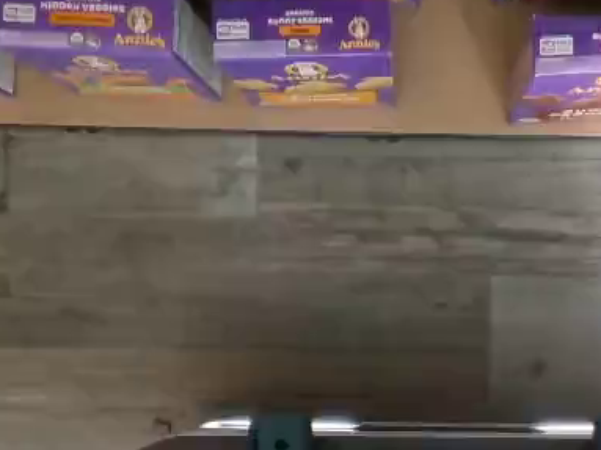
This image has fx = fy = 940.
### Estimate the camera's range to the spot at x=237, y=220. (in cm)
100

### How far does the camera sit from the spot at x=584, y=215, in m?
0.96

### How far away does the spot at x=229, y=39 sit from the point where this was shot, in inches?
29

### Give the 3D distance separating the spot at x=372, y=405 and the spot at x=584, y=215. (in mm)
295

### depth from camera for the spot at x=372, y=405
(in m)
0.97

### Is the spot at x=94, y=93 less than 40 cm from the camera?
No

